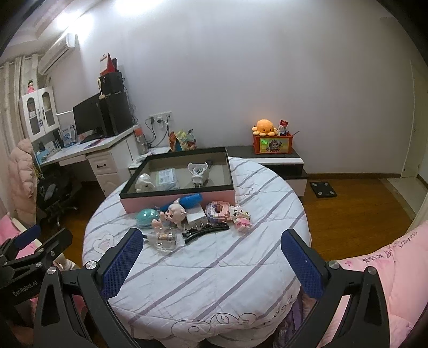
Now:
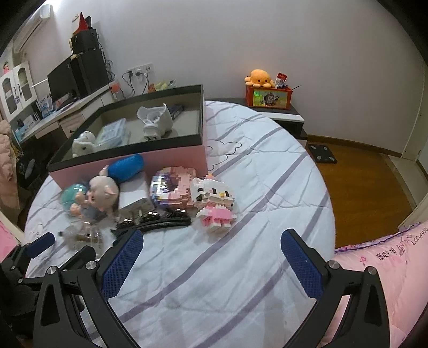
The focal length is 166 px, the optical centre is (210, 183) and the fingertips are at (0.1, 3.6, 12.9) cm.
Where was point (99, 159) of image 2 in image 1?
[167, 194]
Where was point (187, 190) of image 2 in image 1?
[227, 212]
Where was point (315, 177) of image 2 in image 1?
[295, 203]
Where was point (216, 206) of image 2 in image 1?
[242, 218]
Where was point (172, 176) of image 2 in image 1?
[218, 205]
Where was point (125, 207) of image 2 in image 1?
[192, 221]
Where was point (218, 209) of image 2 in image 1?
[244, 219]
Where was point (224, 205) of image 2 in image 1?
[246, 218]
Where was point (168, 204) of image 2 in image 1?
[217, 219]
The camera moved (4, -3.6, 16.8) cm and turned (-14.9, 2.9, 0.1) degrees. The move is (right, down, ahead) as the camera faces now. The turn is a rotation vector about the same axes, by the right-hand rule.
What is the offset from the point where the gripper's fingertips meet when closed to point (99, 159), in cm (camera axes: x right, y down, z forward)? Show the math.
Match in image 1: (167, 194)
Lens distortion: too large to triangulate
Depth by eye ≈ 17.8 cm
Right of the camera ≈ -14.5 cm
Down from the camera ≈ -3.2 cm
From the fingertips = (right, down, depth) - fingertips = (-14.5, -3.2, 17.8) - (0.1, 3.6, 12.9) = (-14.6, -6.8, 4.9) cm
Would closing now pinch that exact spot? no
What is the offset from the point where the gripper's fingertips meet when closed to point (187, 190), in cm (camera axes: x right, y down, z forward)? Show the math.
Match in image 1: (227, 212)
Lens distortion: small
With the camera's turn undone = (227, 212) rotated by (14.9, -2.9, -0.1) degrees = (218, 168)
Parallax in x = 218 - 187 = 31 px
Pixels from centre = 218 - 210 = 8 px
Depth = (focal length * move right - pixels from centre * move ahead) / parallax = (166 * 4 - 8 * 16.8) / 31 = (664 - 134.4) / 31 = 529.6 / 31 = 17.1 cm
Right of the camera = (x - centre x) * depth / focal length = (187 - 210) * 17.1 / 166 = -2.4 cm
Down from the camera = (y - centre y) * depth / focal length = (190 - 183) * 17.1 / 166 = 0.7 cm
From the fingertips = (right, down, depth) - fingertips = (-2.4, 0.7, 17.1) - (0.1, 3.6, 12.9) = (-2.5, -2.9, 4.2) cm
Would closing now pinch that exact spot? no
